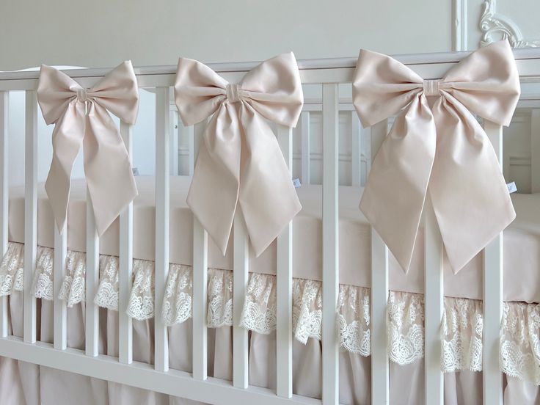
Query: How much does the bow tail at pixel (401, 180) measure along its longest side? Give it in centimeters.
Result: ~25.1 centimeters
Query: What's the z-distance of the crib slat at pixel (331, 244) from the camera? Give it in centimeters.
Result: ~113.5 centimeters
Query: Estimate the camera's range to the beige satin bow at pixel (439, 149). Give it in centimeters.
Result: ~104.8 centimeters
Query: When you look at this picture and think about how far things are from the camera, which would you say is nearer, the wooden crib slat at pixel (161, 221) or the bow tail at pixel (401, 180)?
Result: The bow tail
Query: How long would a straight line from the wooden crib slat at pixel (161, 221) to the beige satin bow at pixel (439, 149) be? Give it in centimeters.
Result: ~49.3 centimeters
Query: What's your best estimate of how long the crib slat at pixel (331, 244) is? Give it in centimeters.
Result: ~50.7 centimeters
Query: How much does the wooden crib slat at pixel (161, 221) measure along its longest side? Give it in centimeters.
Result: ~48.9 centimeters
